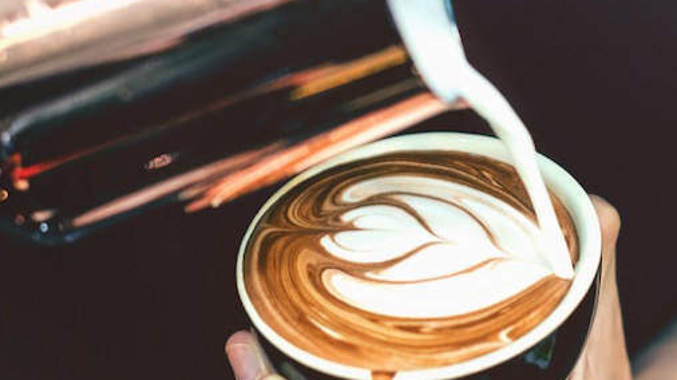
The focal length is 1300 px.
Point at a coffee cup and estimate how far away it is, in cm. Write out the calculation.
Location: (420, 288)
Endpoints: (238, 272), (594, 301)
Span in the image = sqrt((594 - 238)^2 + (301 - 272)^2) = 357 px
Real span: about 9.4 cm
Depth = focal length * real span / span in the image = 1300 * 9.4 / 357 = 34.2 cm
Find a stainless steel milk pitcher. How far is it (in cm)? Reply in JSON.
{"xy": [191, 34], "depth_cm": 27.6}
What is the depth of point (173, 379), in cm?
44.2
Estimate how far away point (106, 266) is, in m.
0.47
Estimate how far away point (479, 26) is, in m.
0.52
